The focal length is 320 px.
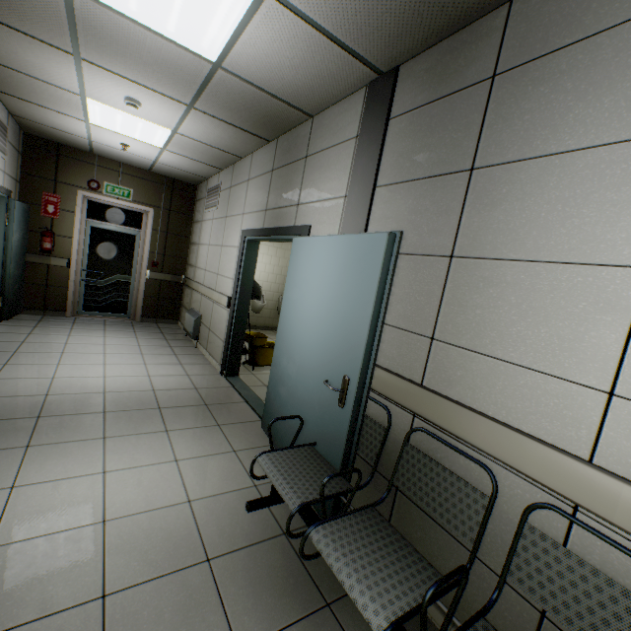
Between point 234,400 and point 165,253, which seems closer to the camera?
point 234,400

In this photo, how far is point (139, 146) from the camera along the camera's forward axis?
17.0 feet

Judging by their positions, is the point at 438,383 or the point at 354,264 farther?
the point at 354,264

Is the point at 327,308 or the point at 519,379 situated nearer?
the point at 519,379

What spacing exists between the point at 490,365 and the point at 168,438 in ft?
9.04

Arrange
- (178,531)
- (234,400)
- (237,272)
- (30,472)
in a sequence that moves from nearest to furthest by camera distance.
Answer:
(178,531), (30,472), (234,400), (237,272)

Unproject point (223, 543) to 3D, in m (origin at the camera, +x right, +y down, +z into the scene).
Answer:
(-0.57, 1.40, 1.93)

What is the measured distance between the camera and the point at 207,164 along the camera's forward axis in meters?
5.48

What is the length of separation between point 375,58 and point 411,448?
263 cm

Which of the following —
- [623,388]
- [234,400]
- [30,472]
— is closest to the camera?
[623,388]

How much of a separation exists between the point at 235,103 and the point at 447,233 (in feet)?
8.83

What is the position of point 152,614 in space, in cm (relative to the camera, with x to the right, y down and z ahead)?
(-77, 141, 149)

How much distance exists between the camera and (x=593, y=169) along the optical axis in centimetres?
132

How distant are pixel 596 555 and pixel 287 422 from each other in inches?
83.5

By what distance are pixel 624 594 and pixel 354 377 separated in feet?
4.57

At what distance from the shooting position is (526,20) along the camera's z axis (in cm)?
159

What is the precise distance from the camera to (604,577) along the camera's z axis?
1.13m

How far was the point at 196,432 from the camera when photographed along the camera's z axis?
3.11 m

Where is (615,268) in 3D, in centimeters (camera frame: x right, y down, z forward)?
(117, -18, 123)

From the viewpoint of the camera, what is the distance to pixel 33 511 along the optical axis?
192 cm

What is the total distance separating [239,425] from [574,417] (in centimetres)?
292

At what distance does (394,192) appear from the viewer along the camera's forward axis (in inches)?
87.4

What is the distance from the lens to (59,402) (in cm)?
318
